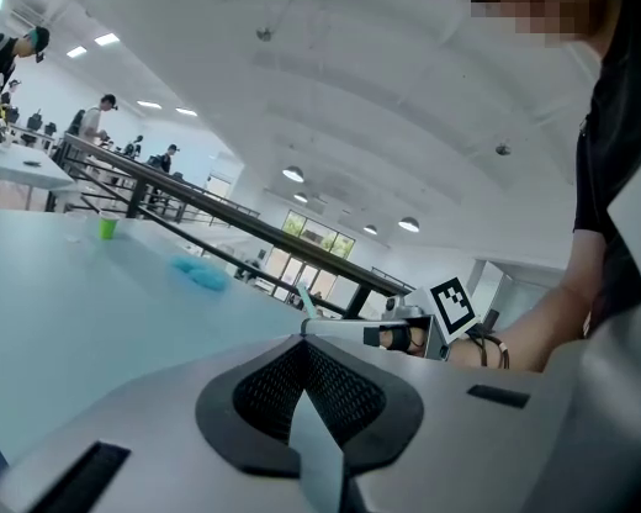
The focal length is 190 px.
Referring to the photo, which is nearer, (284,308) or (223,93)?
(284,308)

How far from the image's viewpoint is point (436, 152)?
119.12 inches

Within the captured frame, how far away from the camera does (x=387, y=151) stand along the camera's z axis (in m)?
3.713

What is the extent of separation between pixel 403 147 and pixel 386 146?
0.382m

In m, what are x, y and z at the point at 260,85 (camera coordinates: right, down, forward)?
(-1.187, -3.582, 2.872)

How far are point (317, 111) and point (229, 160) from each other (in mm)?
3035

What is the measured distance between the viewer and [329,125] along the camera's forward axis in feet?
11.911

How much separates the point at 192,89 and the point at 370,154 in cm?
383.5

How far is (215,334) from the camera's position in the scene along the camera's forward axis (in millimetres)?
388

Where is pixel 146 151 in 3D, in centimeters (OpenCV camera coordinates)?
(-483.5, -289.5, 342.5)

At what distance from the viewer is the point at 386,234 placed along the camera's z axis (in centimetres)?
623.2

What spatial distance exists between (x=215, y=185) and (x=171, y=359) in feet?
18.897

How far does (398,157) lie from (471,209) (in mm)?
2117

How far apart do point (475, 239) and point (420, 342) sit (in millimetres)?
4679

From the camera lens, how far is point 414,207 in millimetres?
5370

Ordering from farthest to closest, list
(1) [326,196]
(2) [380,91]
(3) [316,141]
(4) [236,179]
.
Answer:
(1) [326,196], (4) [236,179], (3) [316,141], (2) [380,91]

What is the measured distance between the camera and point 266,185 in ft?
20.312

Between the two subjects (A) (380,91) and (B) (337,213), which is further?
(B) (337,213)

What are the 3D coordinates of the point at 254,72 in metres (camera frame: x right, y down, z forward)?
(-1.195, -3.540, 2.468)

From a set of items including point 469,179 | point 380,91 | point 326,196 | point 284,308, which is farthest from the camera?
point 326,196

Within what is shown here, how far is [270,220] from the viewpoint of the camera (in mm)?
6260

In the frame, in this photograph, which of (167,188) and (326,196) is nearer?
(167,188)

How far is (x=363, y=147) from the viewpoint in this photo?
3940 millimetres
